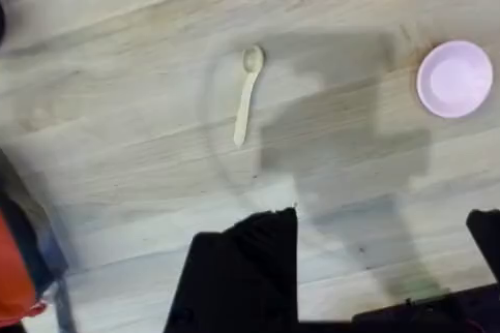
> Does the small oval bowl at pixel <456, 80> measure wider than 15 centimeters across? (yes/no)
No
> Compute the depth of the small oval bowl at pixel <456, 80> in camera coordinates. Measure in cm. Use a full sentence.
The distance from the camera to the small oval bowl at pixel <456, 80> is 41.2 centimeters.
